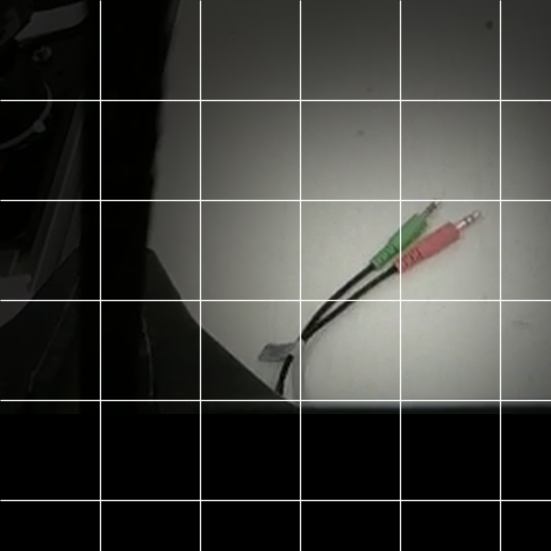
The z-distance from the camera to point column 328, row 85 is 49.6 centimeters.
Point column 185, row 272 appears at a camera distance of 43.3 centimeters.
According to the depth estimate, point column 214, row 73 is 53.2 centimeters from the camera.
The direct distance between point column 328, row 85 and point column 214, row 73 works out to 8.1 centimeters.
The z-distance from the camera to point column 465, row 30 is 49.6 centimeters.
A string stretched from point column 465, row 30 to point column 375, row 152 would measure 10.4 centimeters.
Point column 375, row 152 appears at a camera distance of 45.2 centimeters.
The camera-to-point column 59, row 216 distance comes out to 48.9 centimeters.
